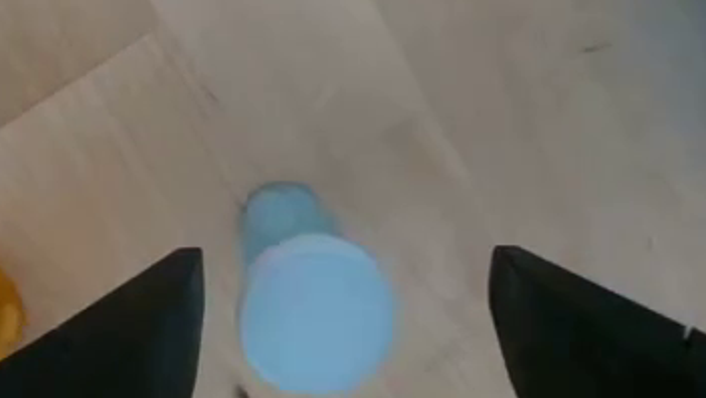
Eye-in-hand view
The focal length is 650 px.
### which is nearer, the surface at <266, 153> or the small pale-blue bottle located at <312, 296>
The small pale-blue bottle located at <312, 296>

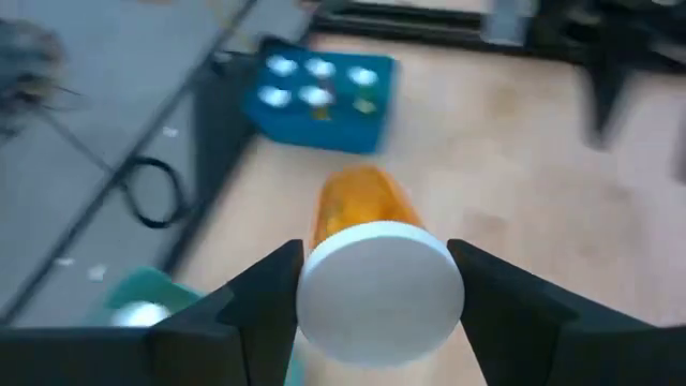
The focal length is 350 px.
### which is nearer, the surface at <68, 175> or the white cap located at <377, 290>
The white cap located at <377, 290>

